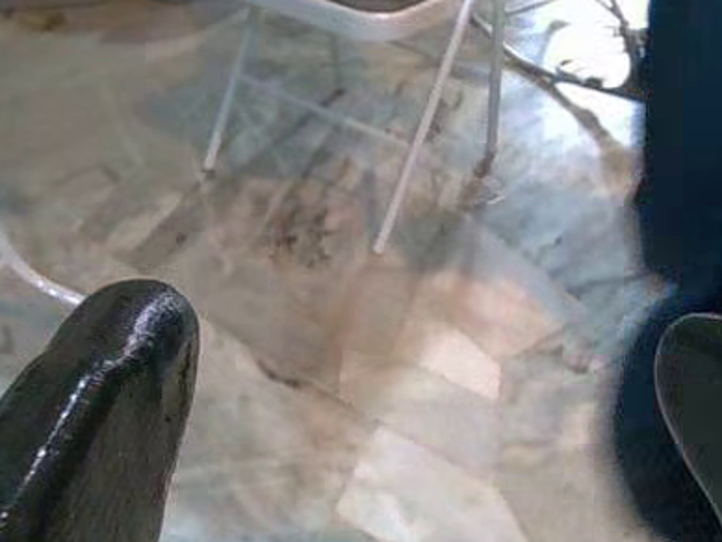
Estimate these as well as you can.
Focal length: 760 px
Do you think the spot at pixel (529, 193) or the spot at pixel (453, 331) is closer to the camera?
The spot at pixel (453, 331).
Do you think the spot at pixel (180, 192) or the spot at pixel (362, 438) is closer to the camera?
The spot at pixel (362, 438).
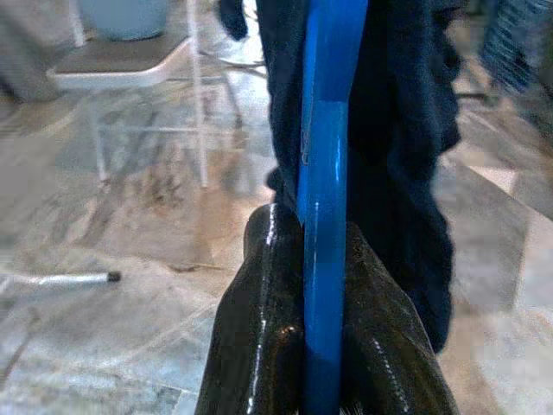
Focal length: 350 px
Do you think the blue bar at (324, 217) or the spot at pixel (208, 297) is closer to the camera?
The blue bar at (324, 217).
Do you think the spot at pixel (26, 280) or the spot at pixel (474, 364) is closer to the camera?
The spot at pixel (474, 364).
